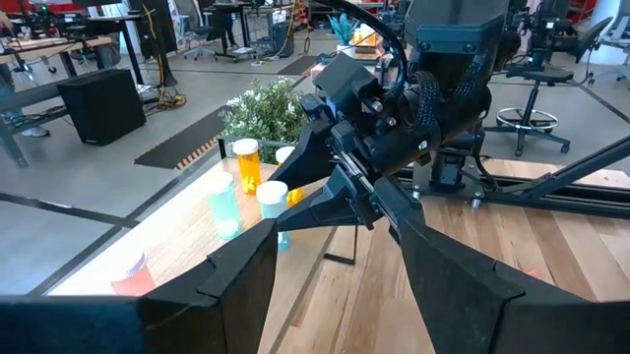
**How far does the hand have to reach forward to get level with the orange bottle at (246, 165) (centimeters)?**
24.6

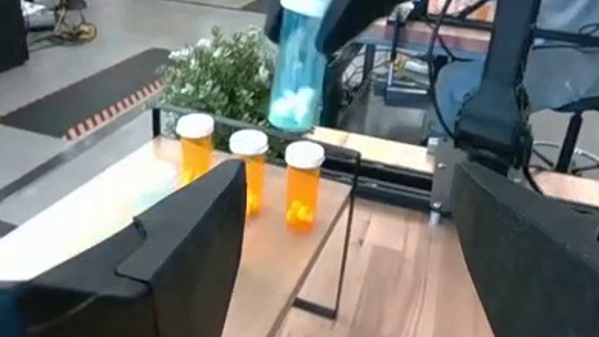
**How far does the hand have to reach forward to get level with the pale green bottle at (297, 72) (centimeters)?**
10.5

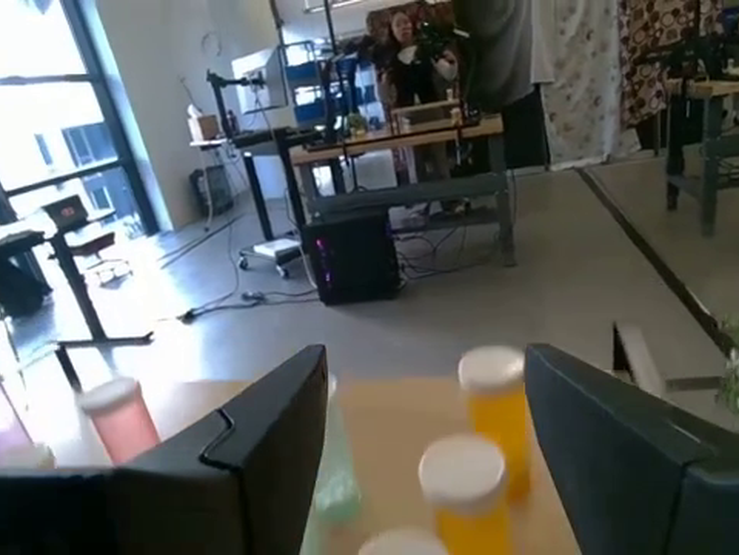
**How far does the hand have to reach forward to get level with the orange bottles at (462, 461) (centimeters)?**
3.0

